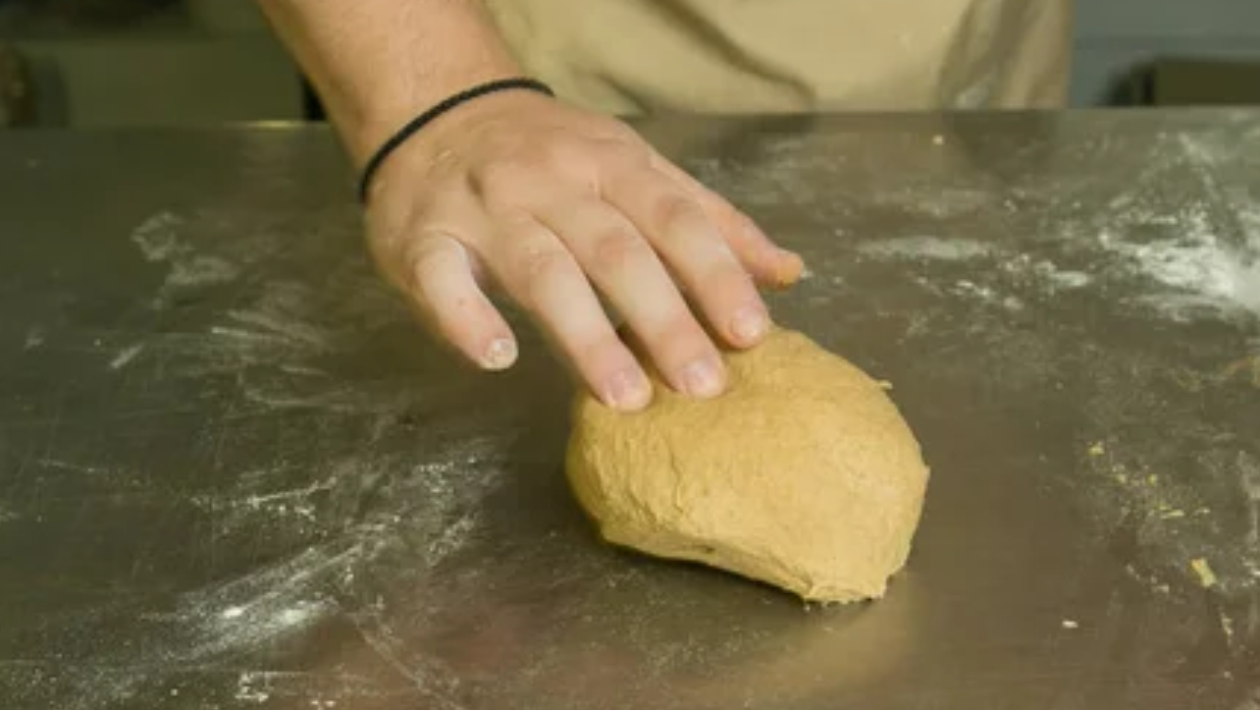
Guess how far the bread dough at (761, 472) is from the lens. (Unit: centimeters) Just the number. 108.5
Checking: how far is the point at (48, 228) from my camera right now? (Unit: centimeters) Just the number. 128.8
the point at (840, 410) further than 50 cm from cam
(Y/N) Y
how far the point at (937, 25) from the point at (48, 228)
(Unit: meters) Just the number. 0.446
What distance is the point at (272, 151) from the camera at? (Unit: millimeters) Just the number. 1334
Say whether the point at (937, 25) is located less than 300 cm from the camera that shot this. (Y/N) Y
